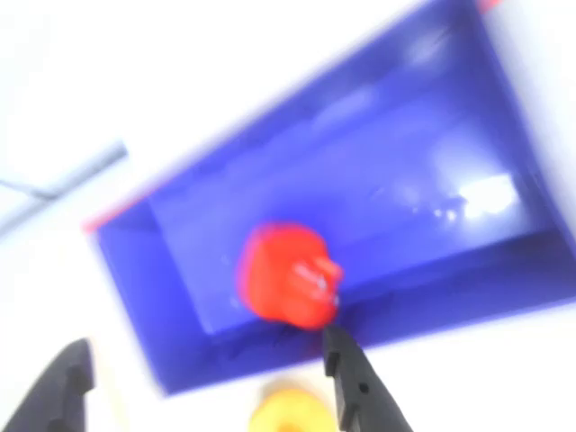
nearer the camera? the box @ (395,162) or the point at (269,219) box @ (395,162)
